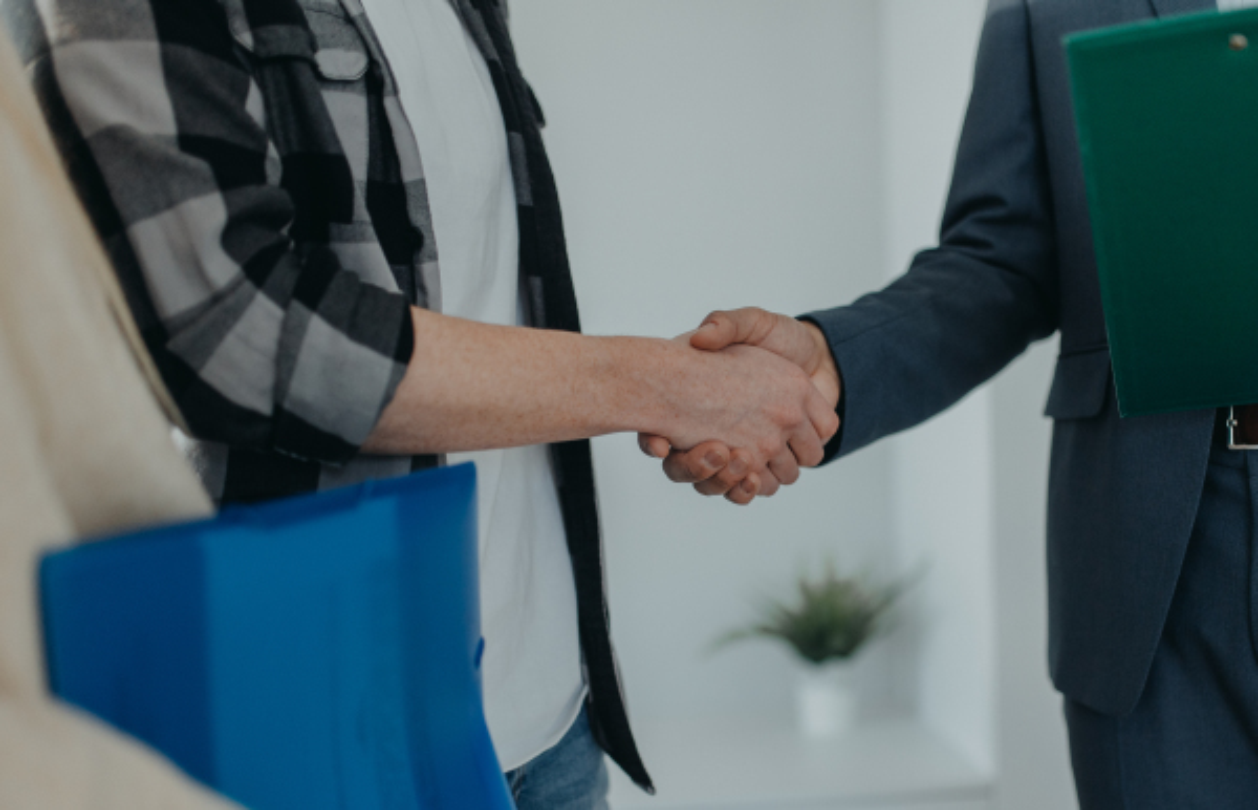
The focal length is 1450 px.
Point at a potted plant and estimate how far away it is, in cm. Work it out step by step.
Position in the image: (827, 643)
Endpoints: (806, 735), (833, 563)
Span in pixels = √((833 - 806)² + (735 - 563)²) = 174 px
True span ≈ 24.5 cm
Depth = focal length · true span / span in pixels = 1450 · 24.5 / 174 = 204.2 cm
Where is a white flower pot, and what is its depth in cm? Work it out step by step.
Position in the image: (827, 699)
Endpoints: (820, 737), (833, 662)
Span in pixels = √((833 - 820)² + (737 - 662)²) = 76 px
True span ≈ 10.8 cm
Depth = focal length · true span / span in pixels = 1450 · 10.8 / 76 = 206.1 cm
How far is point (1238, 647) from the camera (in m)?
1.013
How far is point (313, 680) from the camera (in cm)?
67.2
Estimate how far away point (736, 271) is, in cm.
215.3
